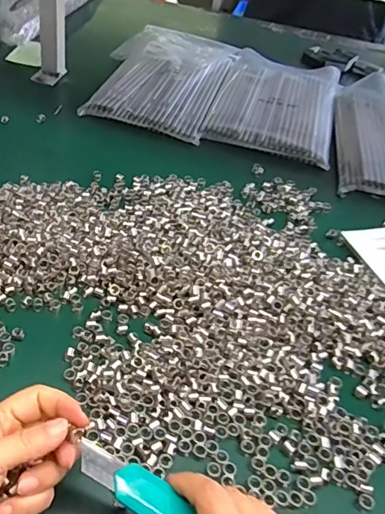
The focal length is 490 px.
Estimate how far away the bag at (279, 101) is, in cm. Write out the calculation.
Edges: (201, 126), (329, 160)
Physical span ≈ 21.6 cm
Apparent span = √((329 − 201)² + (160 − 126)²) = 132 px
Depth = focal length × physical span / apparent span = 490 × 21.6 / 132 = 80.2 cm
